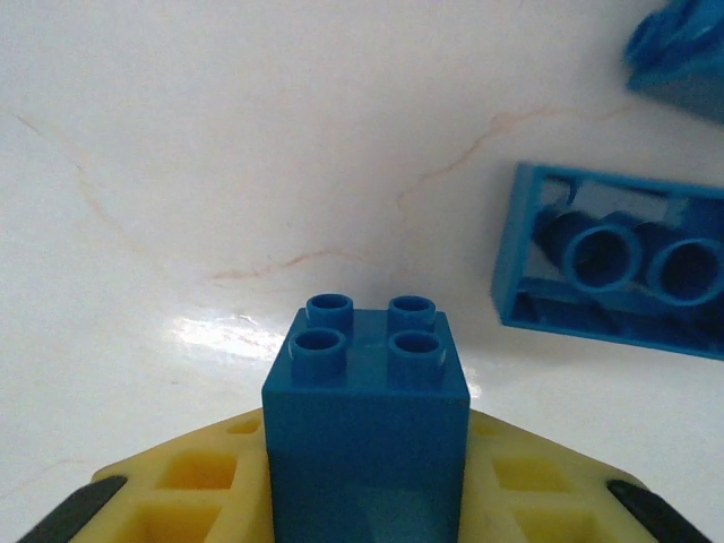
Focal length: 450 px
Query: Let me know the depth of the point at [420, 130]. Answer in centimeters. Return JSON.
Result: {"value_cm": 10.2}
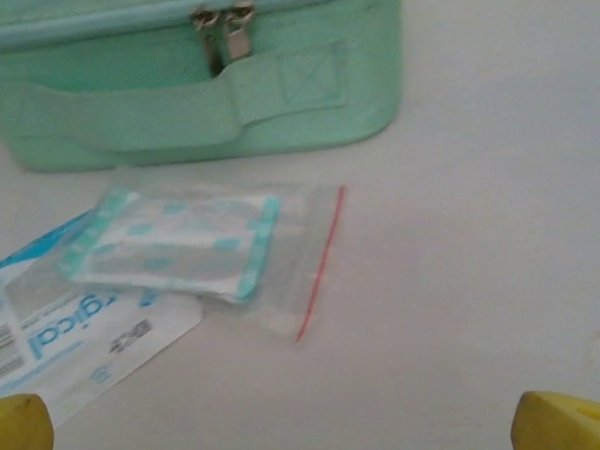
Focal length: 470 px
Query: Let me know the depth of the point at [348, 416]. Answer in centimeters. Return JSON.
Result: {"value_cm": 15.1}
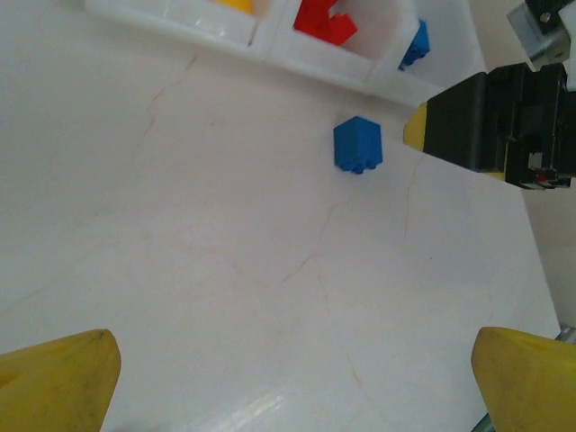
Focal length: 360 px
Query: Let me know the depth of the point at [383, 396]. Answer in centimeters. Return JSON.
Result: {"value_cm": 31.3}
